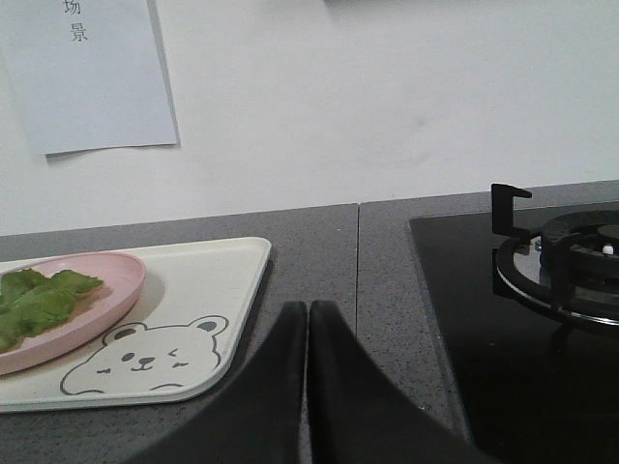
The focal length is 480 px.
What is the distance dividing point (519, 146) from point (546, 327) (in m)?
0.369

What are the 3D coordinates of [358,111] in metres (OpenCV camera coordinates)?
(0.070, -0.139, 0.646)

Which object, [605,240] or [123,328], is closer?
[605,240]

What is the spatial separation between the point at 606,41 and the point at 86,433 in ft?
2.231

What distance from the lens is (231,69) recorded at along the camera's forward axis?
642 millimetres

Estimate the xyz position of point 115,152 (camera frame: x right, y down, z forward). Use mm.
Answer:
(-275, -90, 695)

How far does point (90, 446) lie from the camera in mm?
287

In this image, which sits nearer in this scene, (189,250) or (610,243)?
(610,243)

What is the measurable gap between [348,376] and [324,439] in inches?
0.44

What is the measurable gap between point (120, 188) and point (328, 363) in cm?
69.0

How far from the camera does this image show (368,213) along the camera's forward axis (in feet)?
2.084

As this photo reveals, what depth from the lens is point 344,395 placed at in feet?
0.249

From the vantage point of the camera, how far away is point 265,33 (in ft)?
2.046

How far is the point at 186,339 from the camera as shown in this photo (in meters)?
0.384

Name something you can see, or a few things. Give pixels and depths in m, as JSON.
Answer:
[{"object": "gas stove", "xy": [571, 262], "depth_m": 0.357}]

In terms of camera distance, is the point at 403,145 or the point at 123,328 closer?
the point at 123,328

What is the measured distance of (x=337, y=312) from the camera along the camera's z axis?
4.39 inches

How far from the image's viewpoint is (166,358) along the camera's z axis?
1.187 feet
